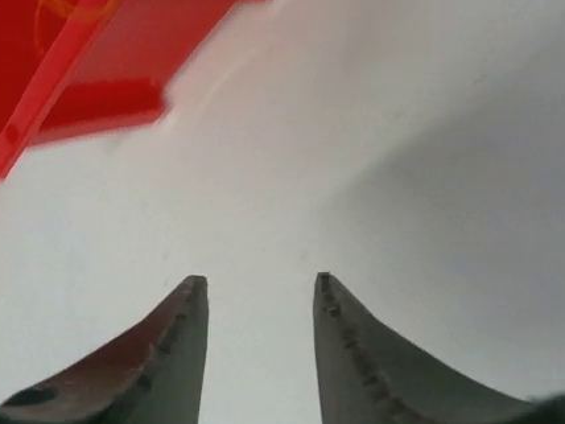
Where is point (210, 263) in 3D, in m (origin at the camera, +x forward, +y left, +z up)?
(0.289, 0.038, -0.026)

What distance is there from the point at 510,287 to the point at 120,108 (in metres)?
0.18

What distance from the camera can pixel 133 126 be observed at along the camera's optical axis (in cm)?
27.2

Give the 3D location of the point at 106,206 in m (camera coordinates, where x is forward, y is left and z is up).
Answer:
(0.328, 0.104, 0.004)

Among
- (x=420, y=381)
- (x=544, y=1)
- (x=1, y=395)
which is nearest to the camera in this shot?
(x=420, y=381)

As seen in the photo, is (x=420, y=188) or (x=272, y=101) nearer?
(x=420, y=188)

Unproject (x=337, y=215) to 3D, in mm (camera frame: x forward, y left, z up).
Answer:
(237, -22, -1)

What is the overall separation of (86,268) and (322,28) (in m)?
0.23

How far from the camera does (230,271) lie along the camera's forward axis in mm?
282

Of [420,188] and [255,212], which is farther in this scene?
[255,212]

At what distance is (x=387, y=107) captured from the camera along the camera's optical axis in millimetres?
211

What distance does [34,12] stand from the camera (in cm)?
27.6

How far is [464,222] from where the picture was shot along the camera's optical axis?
207 mm

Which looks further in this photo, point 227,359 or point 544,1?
point 227,359

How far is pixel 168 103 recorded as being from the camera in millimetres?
275

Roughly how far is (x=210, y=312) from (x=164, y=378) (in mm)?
216

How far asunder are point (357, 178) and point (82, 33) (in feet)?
0.37

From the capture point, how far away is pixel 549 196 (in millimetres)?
188

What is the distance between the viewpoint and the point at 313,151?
0.23 m

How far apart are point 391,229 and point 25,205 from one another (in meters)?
0.27

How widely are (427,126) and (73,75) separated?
13.5 cm

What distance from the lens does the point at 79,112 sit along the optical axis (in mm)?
234

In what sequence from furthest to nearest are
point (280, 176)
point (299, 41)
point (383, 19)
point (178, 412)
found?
point (280, 176)
point (299, 41)
point (383, 19)
point (178, 412)
